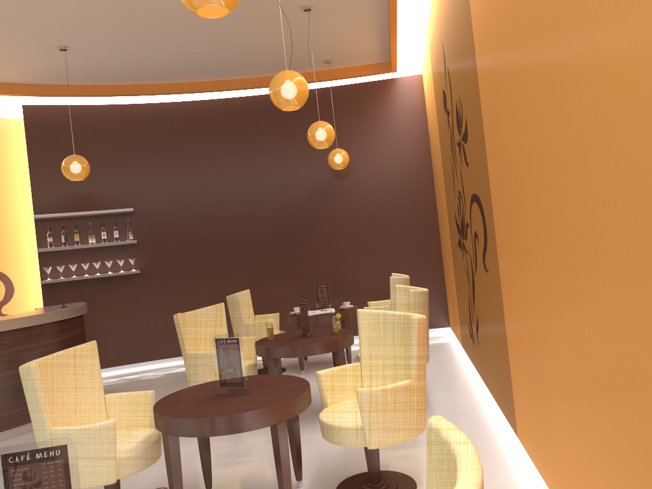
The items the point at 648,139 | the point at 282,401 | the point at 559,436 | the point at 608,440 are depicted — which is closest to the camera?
the point at 648,139

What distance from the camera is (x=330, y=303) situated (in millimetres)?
6892

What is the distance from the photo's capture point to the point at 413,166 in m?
8.23

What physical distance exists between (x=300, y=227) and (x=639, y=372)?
6934 mm

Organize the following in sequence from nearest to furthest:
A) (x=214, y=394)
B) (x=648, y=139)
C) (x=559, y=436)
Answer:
(x=648, y=139) → (x=559, y=436) → (x=214, y=394)

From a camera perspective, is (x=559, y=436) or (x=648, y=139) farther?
(x=559, y=436)

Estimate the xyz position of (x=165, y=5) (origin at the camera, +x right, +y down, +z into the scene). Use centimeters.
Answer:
(-159, -237, 560)

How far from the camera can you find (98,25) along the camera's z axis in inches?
232

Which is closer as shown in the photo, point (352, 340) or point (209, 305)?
point (352, 340)

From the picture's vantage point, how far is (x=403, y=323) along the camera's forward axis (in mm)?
3505

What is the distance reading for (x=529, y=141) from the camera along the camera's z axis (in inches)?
98.3

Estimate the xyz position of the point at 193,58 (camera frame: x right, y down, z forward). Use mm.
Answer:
(-1676, -2351, 7128)

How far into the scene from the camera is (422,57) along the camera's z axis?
7.70m

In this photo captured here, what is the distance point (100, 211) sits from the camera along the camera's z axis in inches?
303

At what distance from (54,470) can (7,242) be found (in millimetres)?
7633

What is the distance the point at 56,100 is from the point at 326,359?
515 centimetres

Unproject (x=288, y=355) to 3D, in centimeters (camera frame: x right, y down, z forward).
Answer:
(-30, 90, 457)

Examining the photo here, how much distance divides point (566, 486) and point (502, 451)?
3.93 feet

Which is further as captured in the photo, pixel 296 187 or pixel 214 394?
pixel 296 187

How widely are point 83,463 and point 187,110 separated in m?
6.27

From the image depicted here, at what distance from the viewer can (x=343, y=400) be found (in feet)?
11.8

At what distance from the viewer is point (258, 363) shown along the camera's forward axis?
7570 mm

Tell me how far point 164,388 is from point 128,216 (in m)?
2.68
